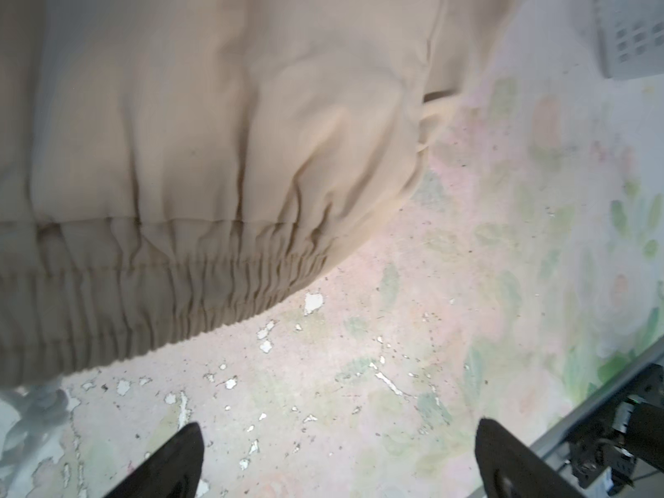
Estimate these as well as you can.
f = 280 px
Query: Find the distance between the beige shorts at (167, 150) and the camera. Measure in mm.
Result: It's 154 mm away.
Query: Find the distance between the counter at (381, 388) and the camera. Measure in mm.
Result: It's 222 mm away.
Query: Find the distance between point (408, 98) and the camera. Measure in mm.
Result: It's 211 mm away.
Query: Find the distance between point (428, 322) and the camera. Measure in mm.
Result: It's 239 mm away.
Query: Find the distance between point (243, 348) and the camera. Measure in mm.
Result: It's 182 mm away.
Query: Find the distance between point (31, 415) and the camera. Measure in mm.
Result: It's 143 mm away.
